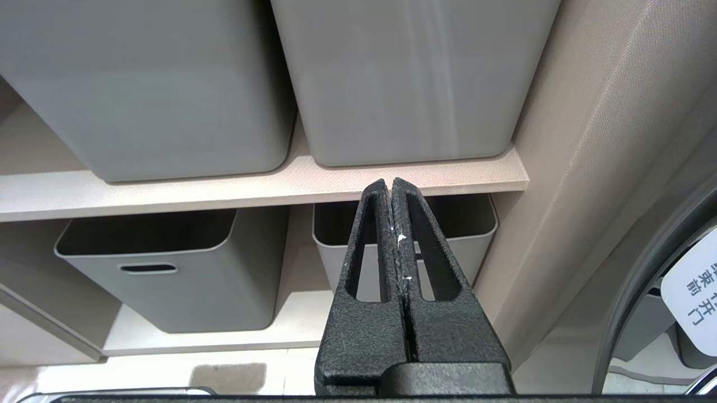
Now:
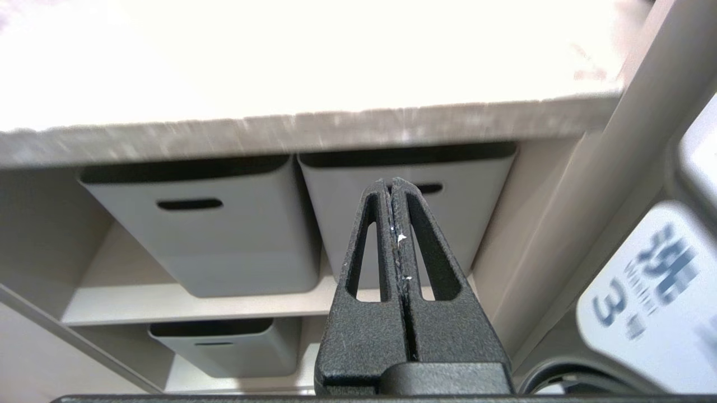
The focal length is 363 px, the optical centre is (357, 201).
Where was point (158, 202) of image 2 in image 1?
out of view
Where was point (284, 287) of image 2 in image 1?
[235, 164]
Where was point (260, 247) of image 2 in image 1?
[178, 56]
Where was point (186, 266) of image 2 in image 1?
[68, 109]
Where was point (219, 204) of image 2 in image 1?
out of view
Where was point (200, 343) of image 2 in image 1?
[128, 268]
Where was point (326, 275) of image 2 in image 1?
[301, 153]
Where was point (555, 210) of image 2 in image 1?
out of view
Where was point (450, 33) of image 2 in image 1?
out of view
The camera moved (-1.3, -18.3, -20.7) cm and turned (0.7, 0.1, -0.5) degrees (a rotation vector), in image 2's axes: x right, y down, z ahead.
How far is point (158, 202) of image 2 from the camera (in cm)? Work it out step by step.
Match in image 1: out of view, so can't triangulate
Depth ≈ 43.0 cm
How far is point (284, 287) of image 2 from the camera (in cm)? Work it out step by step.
Match in image 1: (235, 164)
Lens distortion: small
Corrected for the turn = (235, 164) rotated by (-0.7, -0.1, 0.5) degrees = (235, 167)
Parallax in y = 167 - 287 = -120 px
Pixels from centre = 167 - 201 = -34 px
Depth = (focal length · move down - pixels from centre · move ahead) / parallax = (363 · (-18.3) - (-34) · (-20.7)) / (-120) = (-6642.9 - 703.8) / (-120) = -7346.7 / (-120) = 61.2 cm
